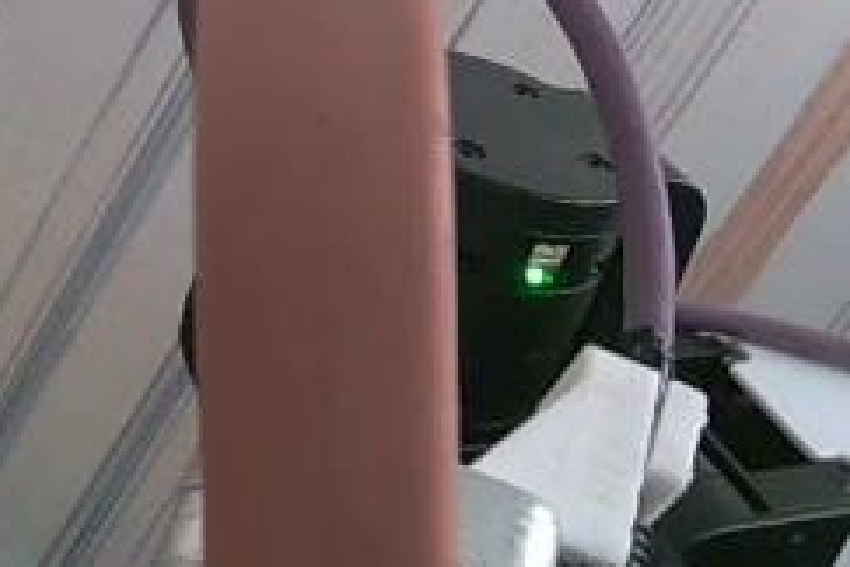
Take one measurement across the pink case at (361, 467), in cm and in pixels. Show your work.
True size ≈ 1.2 cm
Opposite edges: (203, 471), (451, 466)
Size in the image = √((451 - 203)² + (471 - 466)²) = 248 px
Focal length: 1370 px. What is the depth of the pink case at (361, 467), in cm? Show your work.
Depth = focal length · true size / size in the image = 1370 · 1.2 / 248 = 6.6 cm
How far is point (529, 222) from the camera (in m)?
0.26
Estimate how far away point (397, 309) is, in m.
0.07
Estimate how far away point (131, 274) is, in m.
0.73
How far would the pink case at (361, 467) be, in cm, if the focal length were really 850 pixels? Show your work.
Depth = focal length · true size / size in the image = 850 · 1.2 / 248 = 4.1 cm
